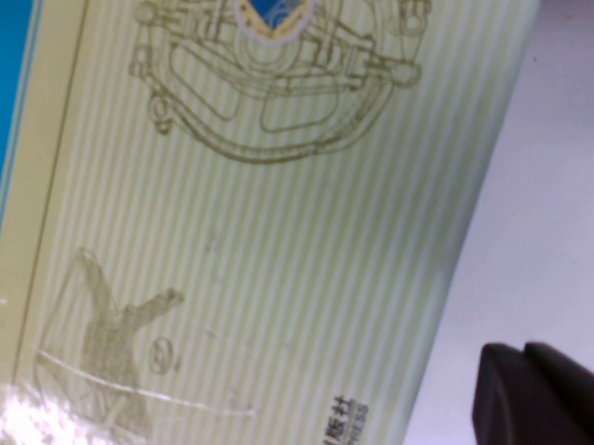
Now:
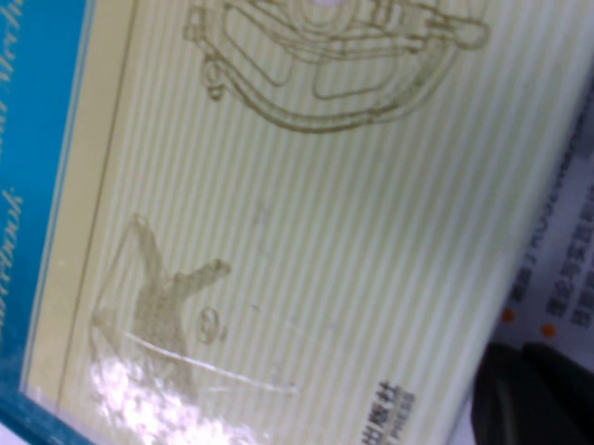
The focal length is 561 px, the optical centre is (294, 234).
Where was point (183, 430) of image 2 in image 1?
out of view
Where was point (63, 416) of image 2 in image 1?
out of view
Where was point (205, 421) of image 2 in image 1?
out of view
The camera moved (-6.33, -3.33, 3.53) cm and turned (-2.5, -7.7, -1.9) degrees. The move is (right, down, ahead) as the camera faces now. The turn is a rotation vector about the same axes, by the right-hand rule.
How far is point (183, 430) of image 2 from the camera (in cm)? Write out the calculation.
Match in image 1: out of view, so can't triangulate
Depth ~ 13.7 cm
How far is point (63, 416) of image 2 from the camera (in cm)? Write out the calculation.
Match in image 1: out of view, so can't triangulate
Depth ~ 15.8 cm
